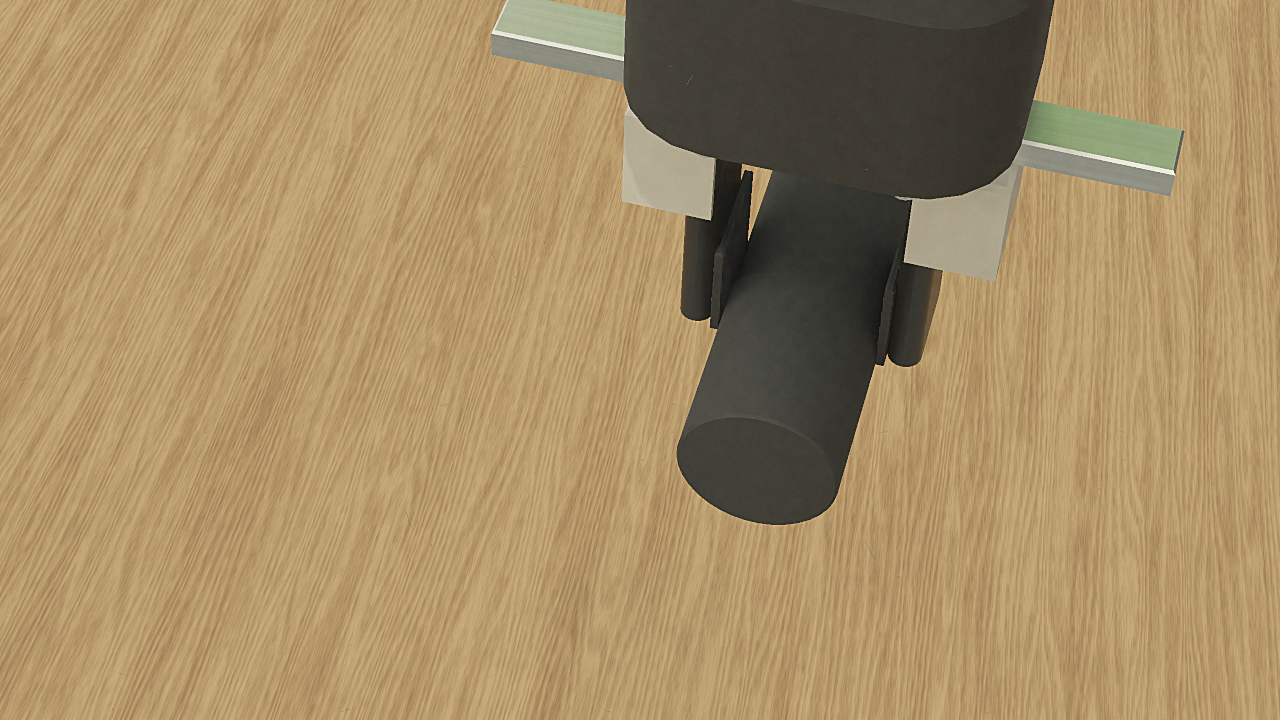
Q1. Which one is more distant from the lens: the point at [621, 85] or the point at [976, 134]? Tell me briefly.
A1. The point at [621, 85] is more distant.

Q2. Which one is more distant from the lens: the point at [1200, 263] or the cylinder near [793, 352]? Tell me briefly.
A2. The point at [1200, 263] is more distant.

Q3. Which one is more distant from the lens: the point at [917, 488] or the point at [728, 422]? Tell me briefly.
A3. The point at [917, 488] is more distant.

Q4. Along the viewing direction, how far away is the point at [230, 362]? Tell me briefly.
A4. Around 2.35 m.

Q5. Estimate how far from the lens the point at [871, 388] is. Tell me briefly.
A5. Around 2.29 m.

